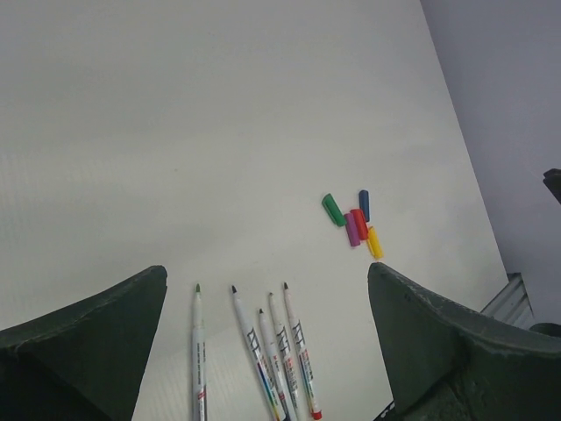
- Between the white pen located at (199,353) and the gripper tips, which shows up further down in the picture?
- The white pen located at (199,353) is further down in the picture.
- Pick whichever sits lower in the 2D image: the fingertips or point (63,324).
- In the 2D image, point (63,324) appears lower than the fingertips.
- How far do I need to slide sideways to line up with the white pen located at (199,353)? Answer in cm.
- It's 6.0 cm to the left.
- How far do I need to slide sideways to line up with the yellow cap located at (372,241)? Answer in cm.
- It's 12.3 cm to the right.
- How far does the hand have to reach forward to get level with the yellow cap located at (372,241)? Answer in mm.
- About 188 mm along the axis.
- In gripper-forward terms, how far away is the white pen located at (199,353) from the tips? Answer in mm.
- I'd say 20 mm.
